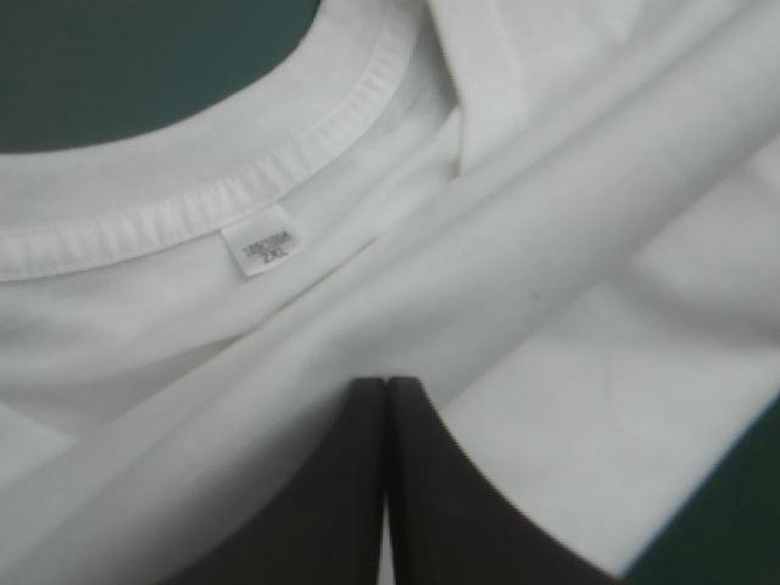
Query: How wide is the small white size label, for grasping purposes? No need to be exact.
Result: 15 millimeters.
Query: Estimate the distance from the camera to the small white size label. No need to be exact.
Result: 135 millimeters.
